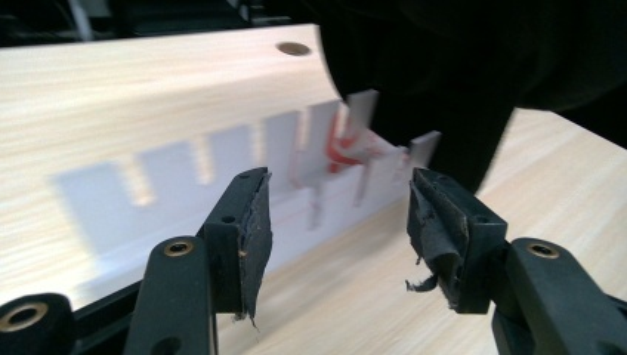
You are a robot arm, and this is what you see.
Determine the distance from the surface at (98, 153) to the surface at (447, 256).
10.7 inches.
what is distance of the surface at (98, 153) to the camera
10.0 inches.
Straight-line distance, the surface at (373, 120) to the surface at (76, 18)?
56.5 inches.
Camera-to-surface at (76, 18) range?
47.3 inches.
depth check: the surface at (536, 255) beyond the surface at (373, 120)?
Nope.
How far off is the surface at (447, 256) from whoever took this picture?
3.1 inches.
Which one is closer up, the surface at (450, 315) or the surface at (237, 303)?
The surface at (237, 303).
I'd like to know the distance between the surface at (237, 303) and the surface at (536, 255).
2.6 inches.
